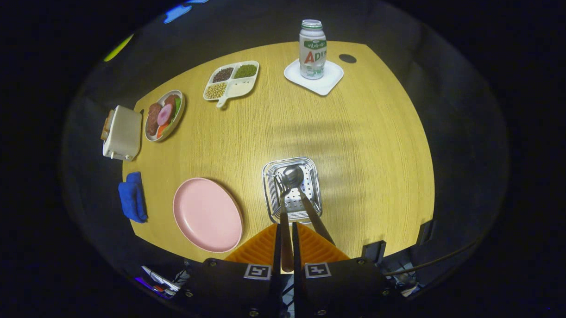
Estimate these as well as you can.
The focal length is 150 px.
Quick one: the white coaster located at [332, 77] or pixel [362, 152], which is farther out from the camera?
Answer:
the white coaster located at [332, 77]
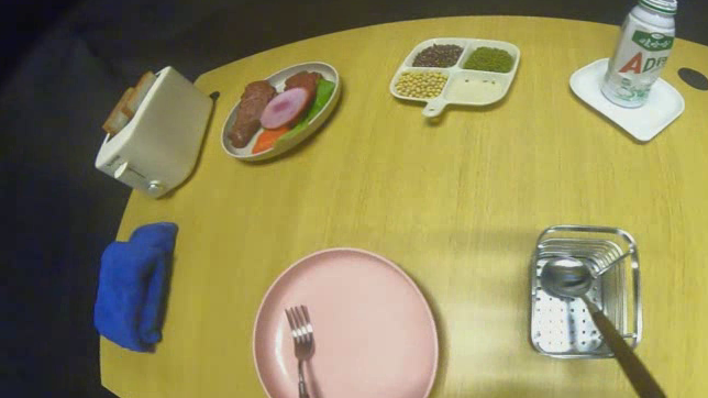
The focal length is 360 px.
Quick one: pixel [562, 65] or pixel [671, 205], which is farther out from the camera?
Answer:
pixel [562, 65]
